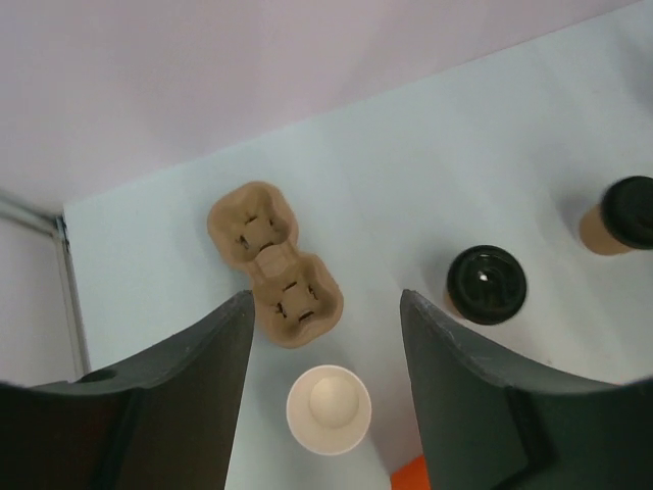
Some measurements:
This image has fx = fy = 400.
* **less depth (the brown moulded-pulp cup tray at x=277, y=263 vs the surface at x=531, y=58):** the brown moulded-pulp cup tray at x=277, y=263
